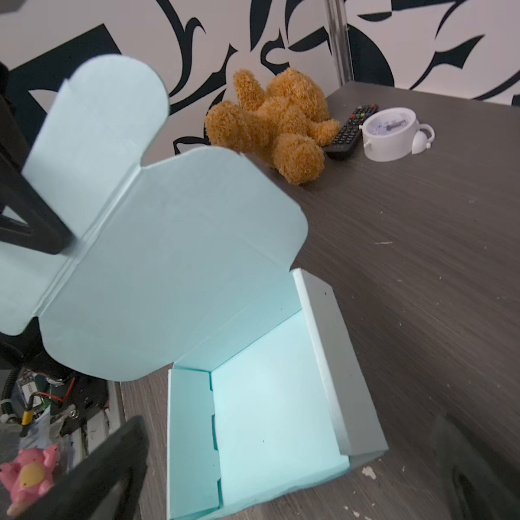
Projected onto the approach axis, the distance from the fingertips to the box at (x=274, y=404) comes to 9.4 centimeters.
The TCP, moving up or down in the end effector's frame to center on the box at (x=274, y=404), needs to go 10.6 centimeters down.
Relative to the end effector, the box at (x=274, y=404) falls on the left.
